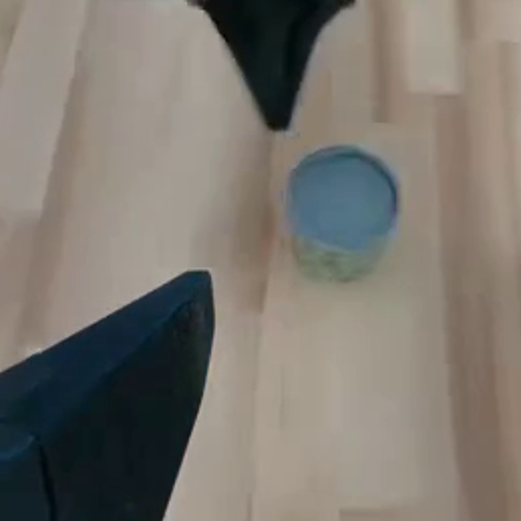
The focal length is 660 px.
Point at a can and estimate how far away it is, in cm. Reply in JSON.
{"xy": [344, 188], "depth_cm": 36.3}
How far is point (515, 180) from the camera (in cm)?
45.1
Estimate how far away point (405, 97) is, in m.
0.472
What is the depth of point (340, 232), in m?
0.355
